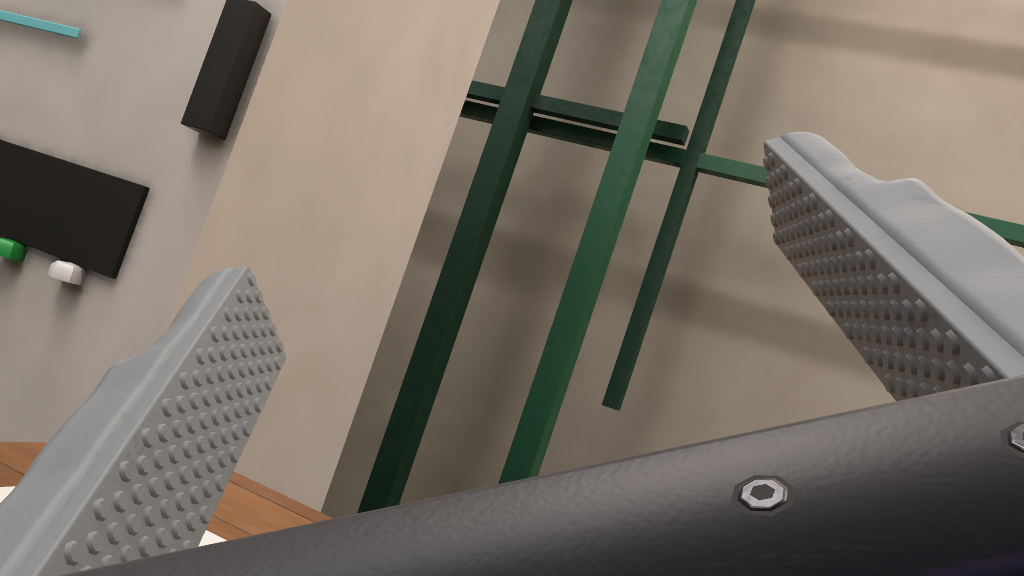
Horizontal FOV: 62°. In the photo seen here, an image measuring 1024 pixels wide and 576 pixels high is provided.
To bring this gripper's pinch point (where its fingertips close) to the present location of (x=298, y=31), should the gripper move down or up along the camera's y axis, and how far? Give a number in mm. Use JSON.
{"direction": "up", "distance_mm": 420}

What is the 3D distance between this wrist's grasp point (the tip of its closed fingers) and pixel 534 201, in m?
3.061

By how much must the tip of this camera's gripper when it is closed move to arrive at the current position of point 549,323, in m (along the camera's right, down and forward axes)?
(0.136, 0.136, 2.936)

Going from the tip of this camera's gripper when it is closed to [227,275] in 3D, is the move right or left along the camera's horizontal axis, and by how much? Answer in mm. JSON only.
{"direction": "left", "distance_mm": 60}

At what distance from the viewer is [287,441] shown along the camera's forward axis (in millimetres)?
1737

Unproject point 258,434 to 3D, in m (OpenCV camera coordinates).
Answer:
(-0.485, 0.280, 1.644)

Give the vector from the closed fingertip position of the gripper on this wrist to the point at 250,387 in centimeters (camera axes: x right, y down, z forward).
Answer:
(-5.2, 2.7, -1.5)

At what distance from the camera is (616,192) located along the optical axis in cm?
246.4

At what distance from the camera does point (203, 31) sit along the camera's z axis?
1.439 m

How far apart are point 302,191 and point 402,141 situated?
318 mm

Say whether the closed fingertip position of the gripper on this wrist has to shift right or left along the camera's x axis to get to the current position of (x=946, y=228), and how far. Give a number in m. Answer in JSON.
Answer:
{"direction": "right", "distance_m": 0.061}

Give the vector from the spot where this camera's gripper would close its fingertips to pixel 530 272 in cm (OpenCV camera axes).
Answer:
(6.9, -5.0, 299.7)

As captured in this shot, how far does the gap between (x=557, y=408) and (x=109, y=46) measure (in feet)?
4.871

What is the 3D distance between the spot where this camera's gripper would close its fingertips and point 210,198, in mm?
1286

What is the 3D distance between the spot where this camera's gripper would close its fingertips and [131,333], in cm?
134.1

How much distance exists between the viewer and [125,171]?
1444mm

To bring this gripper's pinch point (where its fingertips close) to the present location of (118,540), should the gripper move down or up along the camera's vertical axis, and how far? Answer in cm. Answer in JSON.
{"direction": "down", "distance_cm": 4.2}

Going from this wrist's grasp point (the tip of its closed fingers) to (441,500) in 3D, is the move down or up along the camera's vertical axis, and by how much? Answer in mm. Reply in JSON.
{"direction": "down", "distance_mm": 26}

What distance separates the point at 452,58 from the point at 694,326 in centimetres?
143.9

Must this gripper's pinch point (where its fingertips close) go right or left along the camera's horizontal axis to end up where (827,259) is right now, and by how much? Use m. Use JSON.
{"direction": "right", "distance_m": 0.054}
